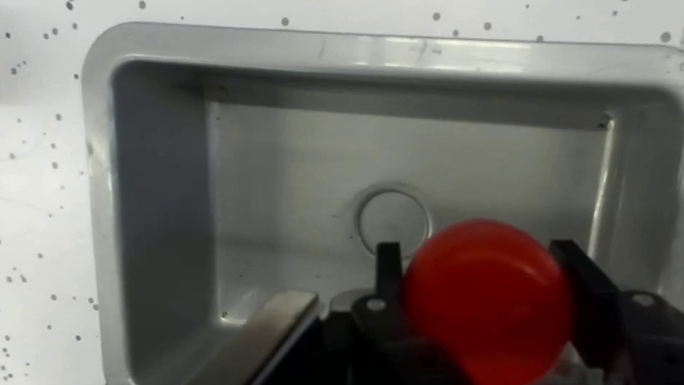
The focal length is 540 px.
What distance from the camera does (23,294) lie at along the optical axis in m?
0.28

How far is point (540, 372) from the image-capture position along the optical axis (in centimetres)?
13.5

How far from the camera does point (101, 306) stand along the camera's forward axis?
0.880 ft

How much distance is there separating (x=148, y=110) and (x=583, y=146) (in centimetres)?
20.9

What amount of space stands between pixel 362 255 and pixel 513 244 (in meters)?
0.16

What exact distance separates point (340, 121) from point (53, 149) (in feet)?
0.45

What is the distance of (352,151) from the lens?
0.948ft

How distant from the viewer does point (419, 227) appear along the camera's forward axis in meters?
0.28

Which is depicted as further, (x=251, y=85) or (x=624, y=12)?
(x=251, y=85)

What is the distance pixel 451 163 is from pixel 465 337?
15.0 centimetres

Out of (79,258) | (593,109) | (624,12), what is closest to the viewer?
(624,12)

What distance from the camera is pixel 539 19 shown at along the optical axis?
0.628 feet

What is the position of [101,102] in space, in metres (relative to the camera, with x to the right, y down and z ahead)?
(-0.106, -0.040, 0.251)

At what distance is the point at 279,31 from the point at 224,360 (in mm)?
156

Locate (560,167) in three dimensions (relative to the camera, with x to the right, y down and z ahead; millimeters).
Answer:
(106, -12, 254)

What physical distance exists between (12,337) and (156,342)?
0.241 ft

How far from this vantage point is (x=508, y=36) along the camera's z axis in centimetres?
19.6

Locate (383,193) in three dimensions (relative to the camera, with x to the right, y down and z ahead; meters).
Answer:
(0.023, 0.001, 0.287)

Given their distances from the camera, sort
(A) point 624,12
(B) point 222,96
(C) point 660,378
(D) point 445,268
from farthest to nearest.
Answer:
(B) point 222,96
(A) point 624,12
(D) point 445,268
(C) point 660,378

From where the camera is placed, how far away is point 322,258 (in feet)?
0.99

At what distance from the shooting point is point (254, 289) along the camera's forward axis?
0.32 meters

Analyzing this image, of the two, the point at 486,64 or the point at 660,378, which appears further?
the point at 486,64

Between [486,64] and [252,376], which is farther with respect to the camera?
[486,64]
